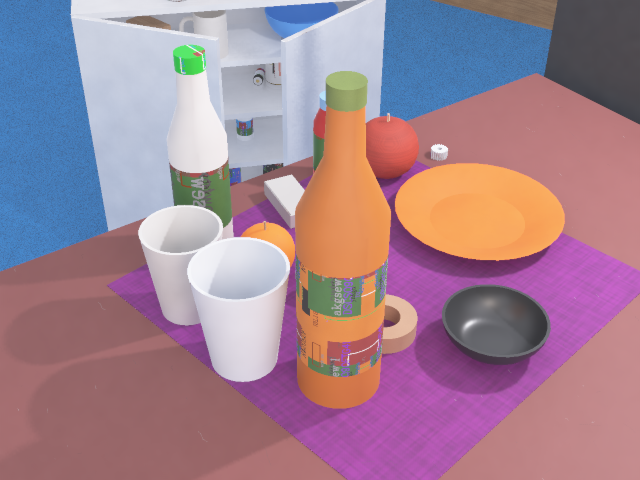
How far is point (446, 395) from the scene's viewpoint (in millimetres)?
783

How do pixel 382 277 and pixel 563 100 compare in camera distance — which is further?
pixel 563 100

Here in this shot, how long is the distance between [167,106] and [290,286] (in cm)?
117.8

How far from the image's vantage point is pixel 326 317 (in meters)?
0.71

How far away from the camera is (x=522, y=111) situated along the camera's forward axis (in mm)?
1205

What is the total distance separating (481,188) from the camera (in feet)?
3.40

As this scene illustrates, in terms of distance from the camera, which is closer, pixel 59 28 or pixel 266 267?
pixel 266 267

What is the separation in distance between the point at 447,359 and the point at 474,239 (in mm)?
189

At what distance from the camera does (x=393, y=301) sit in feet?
2.81

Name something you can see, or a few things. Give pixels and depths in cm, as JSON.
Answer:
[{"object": "bottle", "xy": [198, 141], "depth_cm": 84.5}, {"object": "plate", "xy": [479, 211], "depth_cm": 100.5}]

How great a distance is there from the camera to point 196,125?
840mm

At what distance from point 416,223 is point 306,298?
0.29m

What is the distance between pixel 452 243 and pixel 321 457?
1.055ft

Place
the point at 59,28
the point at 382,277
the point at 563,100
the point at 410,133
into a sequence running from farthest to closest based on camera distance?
1. the point at 59,28
2. the point at 563,100
3. the point at 410,133
4. the point at 382,277

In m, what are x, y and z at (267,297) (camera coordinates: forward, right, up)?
(0.728, -0.044, -0.048)

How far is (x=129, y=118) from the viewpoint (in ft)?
6.69

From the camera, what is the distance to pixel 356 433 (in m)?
0.75

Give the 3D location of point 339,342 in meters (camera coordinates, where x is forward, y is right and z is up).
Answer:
(0.721, 0.016, -0.085)
